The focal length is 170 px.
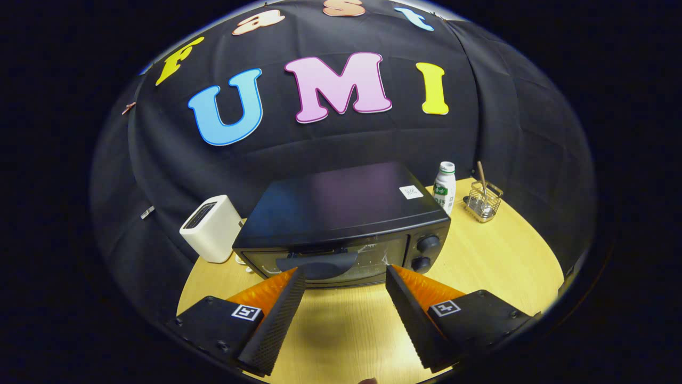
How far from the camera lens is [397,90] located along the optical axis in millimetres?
565

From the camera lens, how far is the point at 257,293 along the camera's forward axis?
0.093 metres

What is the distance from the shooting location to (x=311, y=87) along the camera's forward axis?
517mm

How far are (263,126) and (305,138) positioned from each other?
0.178m

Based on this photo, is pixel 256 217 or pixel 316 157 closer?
pixel 256 217

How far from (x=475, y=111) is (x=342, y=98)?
0.750 meters

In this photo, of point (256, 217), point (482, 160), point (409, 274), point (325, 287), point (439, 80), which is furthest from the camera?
point (482, 160)

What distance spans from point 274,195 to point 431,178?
2.573 ft

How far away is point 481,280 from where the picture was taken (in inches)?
9.79

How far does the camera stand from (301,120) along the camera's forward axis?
587mm

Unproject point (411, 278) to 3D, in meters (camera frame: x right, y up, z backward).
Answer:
(0.051, -0.070, -0.115)

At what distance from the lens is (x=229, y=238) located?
1.543 ft

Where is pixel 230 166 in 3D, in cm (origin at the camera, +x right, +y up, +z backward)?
(-48.3, 15.9, -61.2)

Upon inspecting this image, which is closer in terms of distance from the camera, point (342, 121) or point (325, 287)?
point (325, 287)

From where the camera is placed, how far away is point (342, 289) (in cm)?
32.0

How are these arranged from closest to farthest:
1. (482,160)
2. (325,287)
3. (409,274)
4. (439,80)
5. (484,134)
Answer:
(409,274)
(325,287)
(439,80)
(484,134)
(482,160)

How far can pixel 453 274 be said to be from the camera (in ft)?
0.950

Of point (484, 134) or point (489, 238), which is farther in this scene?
point (484, 134)

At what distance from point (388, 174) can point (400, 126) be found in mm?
480

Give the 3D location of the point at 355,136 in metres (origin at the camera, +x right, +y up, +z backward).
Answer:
(0.041, 0.287, -0.656)

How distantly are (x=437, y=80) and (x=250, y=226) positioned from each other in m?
0.939

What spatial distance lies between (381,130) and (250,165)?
0.568m

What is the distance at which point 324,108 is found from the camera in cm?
57.6
